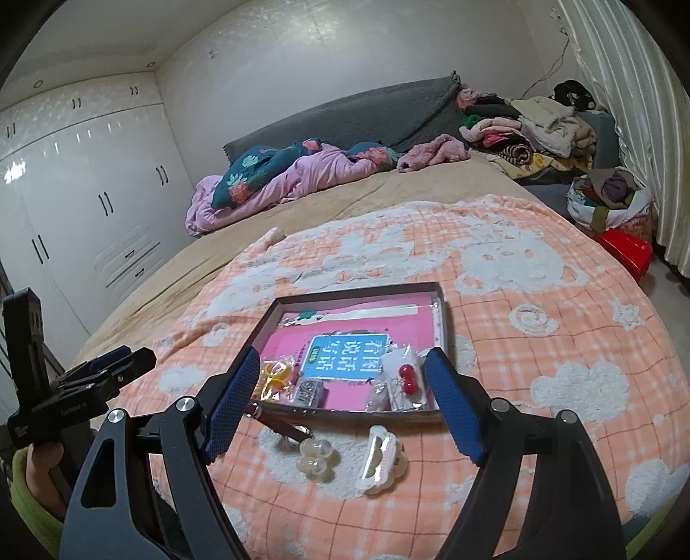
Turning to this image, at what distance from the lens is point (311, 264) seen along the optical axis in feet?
2.246

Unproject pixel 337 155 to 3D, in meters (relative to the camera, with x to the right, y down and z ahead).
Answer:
(-0.035, -0.801, 1.518)

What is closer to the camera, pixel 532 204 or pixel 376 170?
pixel 532 204

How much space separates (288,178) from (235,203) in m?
0.380

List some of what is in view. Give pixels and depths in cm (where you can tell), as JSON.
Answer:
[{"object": "white hair clip", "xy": [382, 461], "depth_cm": 21.4}, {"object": "red bin", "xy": [630, 254]}, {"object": "shallow dark box", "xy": [444, 310], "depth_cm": 35.0}]

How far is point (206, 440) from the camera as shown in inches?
2.58

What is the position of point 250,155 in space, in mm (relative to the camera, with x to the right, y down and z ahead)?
(-622, -865, 1568)

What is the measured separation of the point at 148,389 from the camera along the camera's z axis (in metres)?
0.417

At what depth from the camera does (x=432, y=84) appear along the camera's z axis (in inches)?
61.16

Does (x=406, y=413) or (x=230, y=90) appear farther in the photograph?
(x=230, y=90)

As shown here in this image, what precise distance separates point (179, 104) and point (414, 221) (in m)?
3.118

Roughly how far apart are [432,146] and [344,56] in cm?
124.2

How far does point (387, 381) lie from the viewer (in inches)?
11.09

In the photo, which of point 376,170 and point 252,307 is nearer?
point 252,307

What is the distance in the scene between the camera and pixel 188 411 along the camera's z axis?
0.071m

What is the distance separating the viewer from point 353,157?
153.6 centimetres

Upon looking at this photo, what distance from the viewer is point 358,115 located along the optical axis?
178.5 cm

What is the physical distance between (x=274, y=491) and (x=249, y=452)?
7.0 cm
